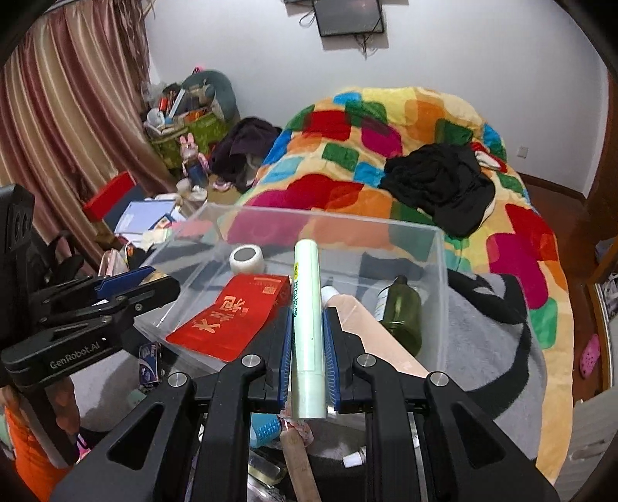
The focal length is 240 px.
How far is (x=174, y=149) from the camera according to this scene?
1.484 metres

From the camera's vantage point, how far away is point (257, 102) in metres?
1.494

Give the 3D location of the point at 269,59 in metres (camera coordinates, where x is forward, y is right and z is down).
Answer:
(1.217, -0.238, -1.356)

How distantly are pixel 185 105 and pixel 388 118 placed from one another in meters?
1.514

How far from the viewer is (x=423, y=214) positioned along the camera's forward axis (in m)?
0.466

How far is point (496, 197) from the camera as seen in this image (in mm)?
431

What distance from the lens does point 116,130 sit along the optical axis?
113.0 cm

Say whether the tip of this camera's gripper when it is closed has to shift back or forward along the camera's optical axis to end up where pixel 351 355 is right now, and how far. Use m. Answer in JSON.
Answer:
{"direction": "back", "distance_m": 0.049}

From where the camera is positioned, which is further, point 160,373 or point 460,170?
point 460,170

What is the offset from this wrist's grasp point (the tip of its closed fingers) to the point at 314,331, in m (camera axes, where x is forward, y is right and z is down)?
(-0.023, 0.004, -0.002)

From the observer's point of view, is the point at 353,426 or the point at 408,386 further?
the point at 353,426

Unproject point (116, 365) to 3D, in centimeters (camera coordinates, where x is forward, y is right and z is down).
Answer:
(19.2, -21.9, 12.7)

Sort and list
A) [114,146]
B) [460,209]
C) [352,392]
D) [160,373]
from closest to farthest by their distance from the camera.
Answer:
[352,392]
[160,373]
[460,209]
[114,146]

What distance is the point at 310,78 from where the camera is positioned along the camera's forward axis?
1284mm

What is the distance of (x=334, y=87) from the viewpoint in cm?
129.4

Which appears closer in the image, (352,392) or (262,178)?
(352,392)

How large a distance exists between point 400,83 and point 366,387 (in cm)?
167.4

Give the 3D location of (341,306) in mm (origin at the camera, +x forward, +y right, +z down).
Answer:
(182, 30, 39)

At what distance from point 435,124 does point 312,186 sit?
0.490 metres

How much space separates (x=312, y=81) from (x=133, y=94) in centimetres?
145.5

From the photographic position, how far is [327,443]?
133 mm

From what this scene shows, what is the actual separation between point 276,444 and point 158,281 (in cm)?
14.6

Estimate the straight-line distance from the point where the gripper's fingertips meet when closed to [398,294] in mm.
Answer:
83

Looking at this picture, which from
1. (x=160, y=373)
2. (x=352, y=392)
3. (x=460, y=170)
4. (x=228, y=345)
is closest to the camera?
(x=352, y=392)

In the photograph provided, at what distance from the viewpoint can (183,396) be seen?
0.055m

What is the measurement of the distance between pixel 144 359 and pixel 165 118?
6.291 feet

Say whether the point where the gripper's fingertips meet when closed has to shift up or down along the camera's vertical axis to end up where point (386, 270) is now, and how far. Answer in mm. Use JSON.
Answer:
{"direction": "up", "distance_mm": 22}
